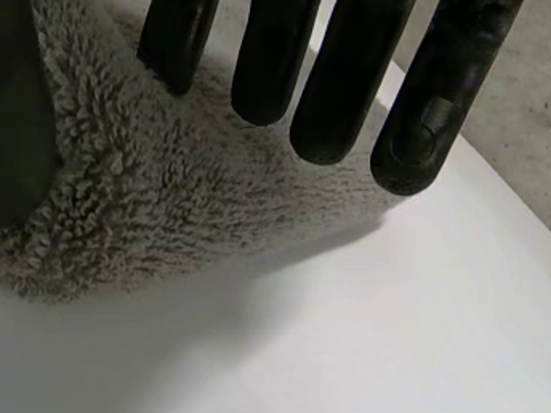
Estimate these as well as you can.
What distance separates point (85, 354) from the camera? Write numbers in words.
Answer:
thirteen centimetres
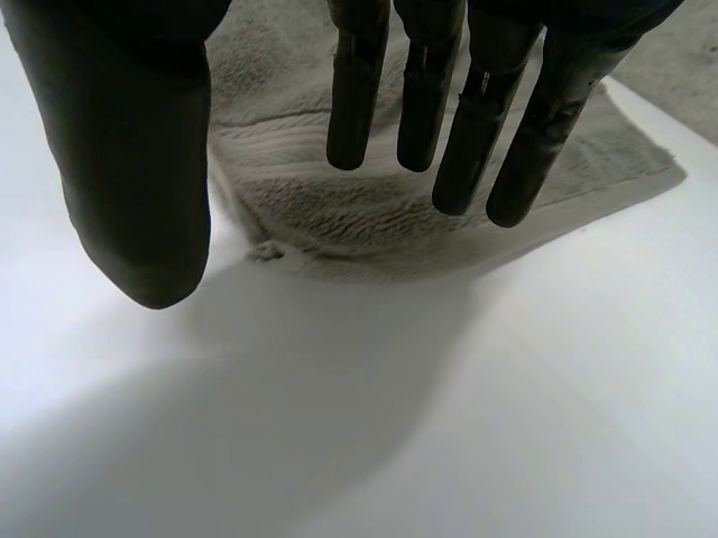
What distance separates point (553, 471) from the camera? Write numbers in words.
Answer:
fourteen centimetres
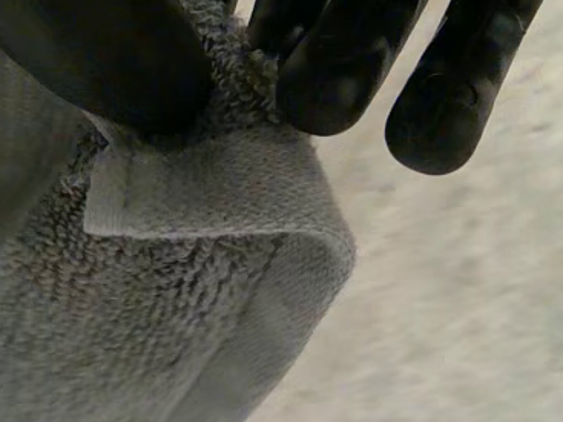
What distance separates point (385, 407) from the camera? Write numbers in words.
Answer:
seventy centimetres
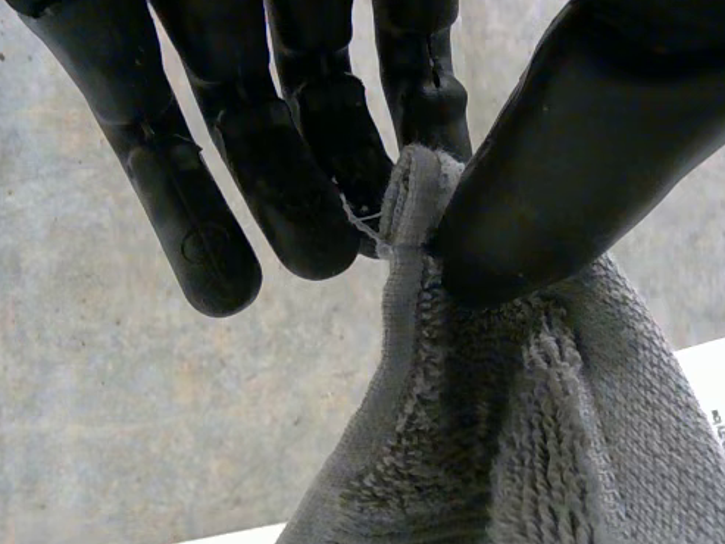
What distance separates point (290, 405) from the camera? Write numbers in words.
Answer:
fifty-nine centimetres
